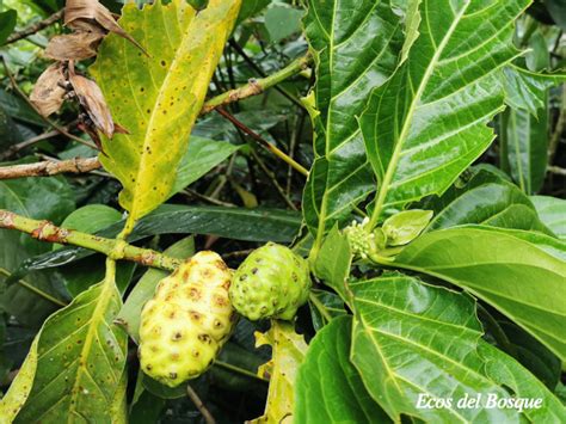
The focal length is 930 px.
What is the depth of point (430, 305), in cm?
56.6
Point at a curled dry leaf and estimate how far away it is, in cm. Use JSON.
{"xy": [92, 103], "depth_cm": 59.4}
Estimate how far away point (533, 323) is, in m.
0.547
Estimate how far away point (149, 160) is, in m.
0.631
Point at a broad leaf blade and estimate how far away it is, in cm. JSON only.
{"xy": [485, 206], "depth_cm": 65.5}
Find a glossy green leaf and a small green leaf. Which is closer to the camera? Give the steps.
Glossy green leaf: pixel (191, 226), depth ≈ 72.7 cm
Small green leaf: pixel (334, 262), depth ≈ 56.7 cm
Depths: 56.7 < 72.7
Answer: small green leaf
